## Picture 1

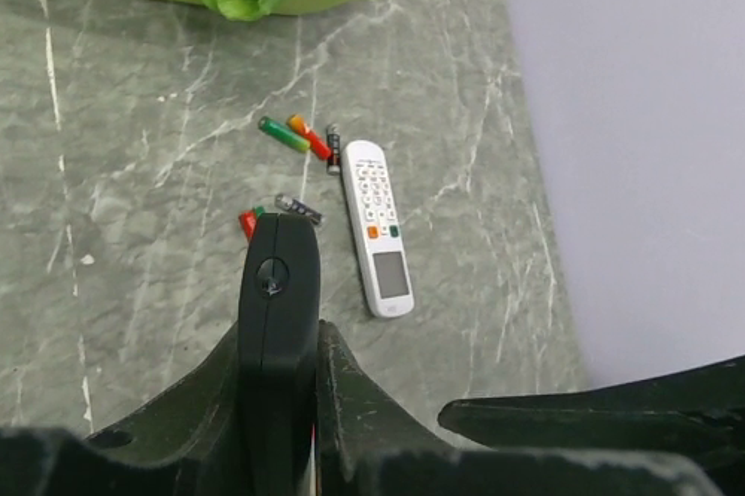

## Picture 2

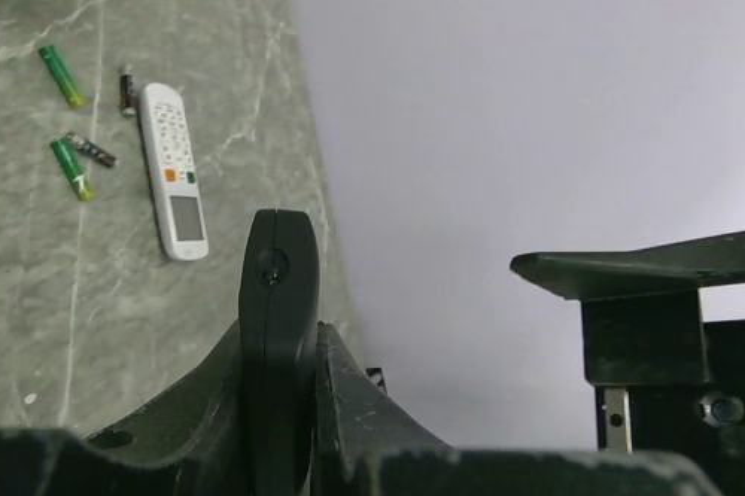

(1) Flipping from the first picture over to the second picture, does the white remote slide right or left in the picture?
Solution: left
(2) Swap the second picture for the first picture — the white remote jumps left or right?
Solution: right
